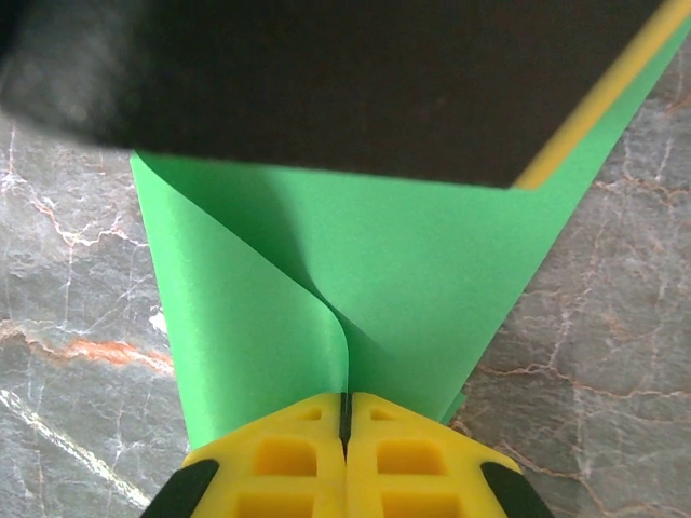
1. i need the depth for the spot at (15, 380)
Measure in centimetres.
That's 11.8 centimetres.
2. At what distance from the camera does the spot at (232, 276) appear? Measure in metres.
Looks like 0.097 metres.
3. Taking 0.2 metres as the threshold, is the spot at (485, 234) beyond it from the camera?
no
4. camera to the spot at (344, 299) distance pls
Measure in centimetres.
The depth is 9.3 centimetres.
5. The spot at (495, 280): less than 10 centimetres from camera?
yes
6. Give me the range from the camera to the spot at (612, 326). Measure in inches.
Maybe 3.3 inches.
